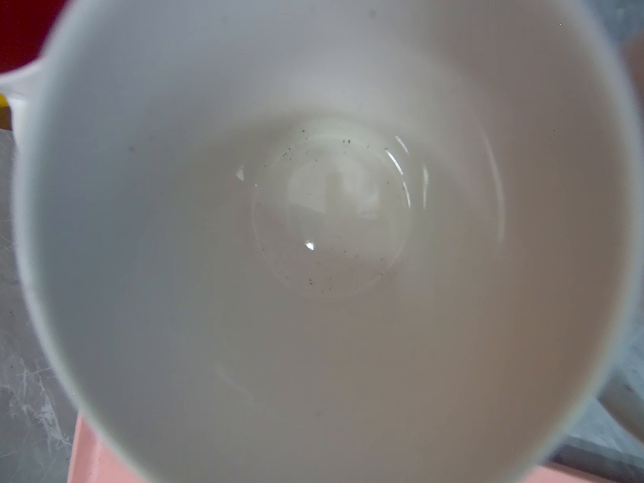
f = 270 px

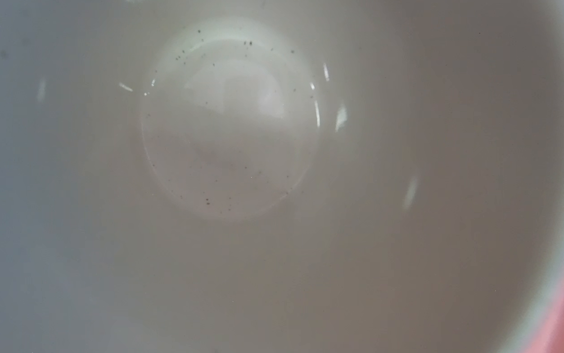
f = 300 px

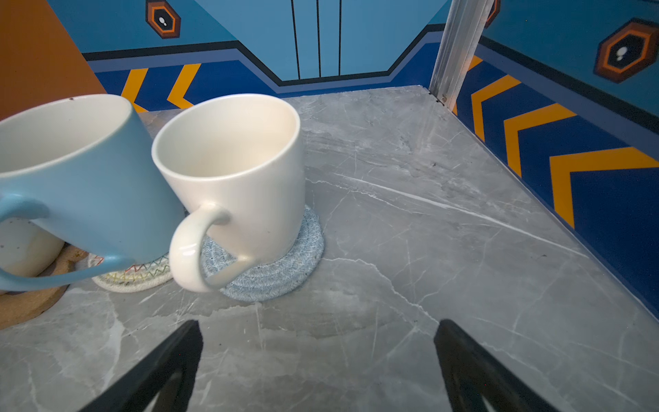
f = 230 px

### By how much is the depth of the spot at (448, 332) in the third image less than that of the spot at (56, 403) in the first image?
0.108 metres

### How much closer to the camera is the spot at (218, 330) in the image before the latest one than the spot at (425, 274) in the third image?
0.105 metres

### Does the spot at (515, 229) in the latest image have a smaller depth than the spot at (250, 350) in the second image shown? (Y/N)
N

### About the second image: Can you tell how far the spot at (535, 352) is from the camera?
0.192 metres

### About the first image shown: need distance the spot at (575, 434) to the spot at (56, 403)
0.334 metres

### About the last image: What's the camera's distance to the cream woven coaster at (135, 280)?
0.186 metres

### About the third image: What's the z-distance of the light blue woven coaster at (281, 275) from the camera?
0.183 metres

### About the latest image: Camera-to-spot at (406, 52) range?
0.408 metres

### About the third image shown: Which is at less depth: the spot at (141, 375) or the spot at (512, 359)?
The spot at (141, 375)

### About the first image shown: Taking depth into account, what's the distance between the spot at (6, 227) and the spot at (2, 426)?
0.137 metres

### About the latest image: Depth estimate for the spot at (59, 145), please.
0.165 metres

